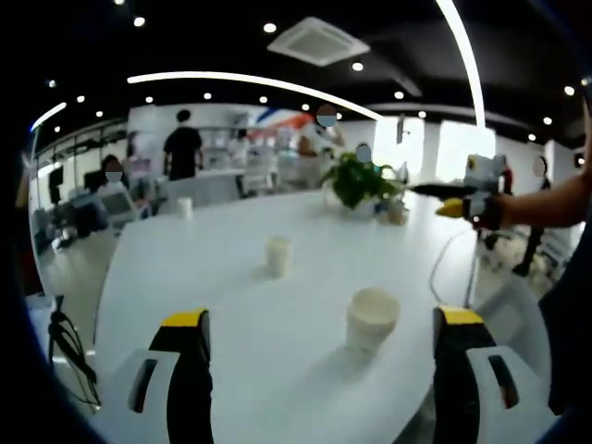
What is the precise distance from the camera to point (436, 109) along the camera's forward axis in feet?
13.720

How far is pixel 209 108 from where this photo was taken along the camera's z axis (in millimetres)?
4376

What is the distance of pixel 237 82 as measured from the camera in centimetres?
443.2

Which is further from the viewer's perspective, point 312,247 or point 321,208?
point 321,208

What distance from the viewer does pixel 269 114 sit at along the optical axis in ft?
18.810

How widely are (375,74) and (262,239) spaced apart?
5.092 metres

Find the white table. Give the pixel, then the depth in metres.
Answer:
(185, 277), 0.436 metres

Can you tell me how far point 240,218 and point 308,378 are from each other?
799mm

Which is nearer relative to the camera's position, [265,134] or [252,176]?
[252,176]

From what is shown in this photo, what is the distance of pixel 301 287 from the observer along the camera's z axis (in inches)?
18.21

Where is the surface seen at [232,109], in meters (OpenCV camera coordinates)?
(-2.524, -3.628, 4.875)

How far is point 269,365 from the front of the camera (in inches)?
9.98

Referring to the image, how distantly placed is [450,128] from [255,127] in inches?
239.20

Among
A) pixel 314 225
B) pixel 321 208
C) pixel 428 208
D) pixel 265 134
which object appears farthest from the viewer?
pixel 265 134

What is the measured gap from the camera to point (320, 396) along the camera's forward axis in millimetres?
207

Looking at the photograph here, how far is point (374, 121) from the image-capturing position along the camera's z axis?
608.0cm

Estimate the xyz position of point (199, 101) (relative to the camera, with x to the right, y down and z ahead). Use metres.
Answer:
(-3.315, -3.631, 4.060)

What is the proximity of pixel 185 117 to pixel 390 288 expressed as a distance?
292.4cm
